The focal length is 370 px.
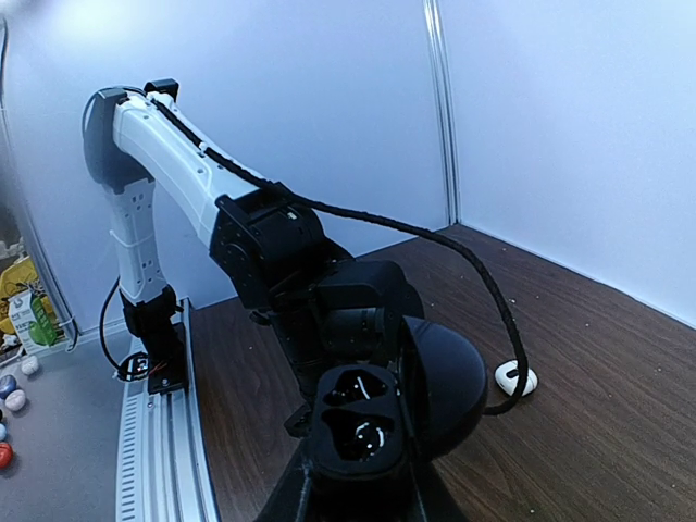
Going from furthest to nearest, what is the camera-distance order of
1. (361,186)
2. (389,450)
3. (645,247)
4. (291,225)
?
(361,186)
(645,247)
(291,225)
(389,450)

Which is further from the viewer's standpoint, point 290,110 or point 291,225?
point 290,110

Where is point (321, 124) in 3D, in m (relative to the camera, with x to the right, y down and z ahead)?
(-0.070, -0.296, 0.776)

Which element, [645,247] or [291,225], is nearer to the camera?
[291,225]

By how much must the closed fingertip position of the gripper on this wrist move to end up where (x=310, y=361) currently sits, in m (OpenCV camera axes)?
(-0.036, 0.029, 0.198)

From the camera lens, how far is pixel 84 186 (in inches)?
23.57

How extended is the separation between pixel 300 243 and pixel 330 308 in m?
0.05

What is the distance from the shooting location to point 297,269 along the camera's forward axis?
0.28 m

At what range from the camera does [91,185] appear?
0.61m

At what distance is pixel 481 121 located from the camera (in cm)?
79.4

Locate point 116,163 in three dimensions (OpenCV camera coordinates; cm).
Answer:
(-26.3, -10.6, 34.3)

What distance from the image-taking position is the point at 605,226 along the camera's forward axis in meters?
0.57

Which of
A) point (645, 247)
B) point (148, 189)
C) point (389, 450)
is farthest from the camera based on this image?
point (645, 247)

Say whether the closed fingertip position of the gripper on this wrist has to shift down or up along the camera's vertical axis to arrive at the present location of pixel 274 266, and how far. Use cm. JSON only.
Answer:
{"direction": "up", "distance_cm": 4.9}

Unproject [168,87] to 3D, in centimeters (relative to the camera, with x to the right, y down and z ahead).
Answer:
(-19.4, -18.0, 32.5)

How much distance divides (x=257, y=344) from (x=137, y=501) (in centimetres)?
32.5

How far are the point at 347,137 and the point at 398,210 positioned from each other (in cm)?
23.3

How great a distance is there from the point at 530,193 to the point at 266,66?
24.41 inches

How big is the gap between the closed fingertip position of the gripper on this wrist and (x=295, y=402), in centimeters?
39.7

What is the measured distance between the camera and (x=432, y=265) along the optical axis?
2.483 feet

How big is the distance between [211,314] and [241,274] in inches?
19.19

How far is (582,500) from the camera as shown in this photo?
0.840 feet

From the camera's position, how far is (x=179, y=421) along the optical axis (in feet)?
1.42

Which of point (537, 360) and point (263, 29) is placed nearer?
point (537, 360)

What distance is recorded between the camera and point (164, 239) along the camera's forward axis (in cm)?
71.5

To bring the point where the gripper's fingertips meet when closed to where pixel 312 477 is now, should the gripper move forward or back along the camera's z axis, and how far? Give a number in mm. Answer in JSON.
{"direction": "back", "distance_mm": 25}

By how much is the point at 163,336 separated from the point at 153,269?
0.13 metres
